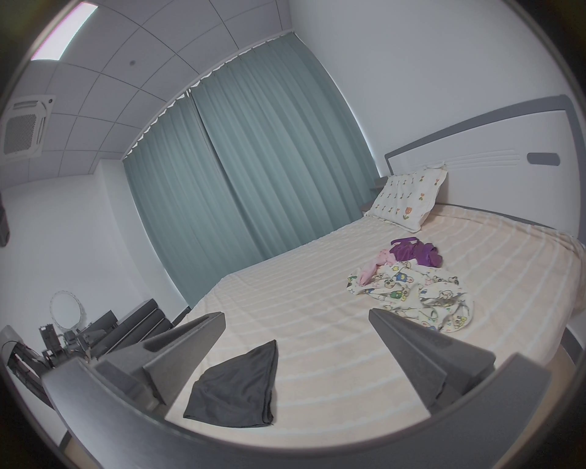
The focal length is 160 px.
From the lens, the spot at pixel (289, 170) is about 1.64 m away.
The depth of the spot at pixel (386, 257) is 0.56 m.
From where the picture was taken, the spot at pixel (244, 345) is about 0.54 m away.
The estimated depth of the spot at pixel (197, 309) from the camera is 1.06 m.
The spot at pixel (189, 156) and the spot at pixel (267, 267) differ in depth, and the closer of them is the spot at pixel (267, 267).
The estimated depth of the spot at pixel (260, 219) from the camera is 1.80 m.
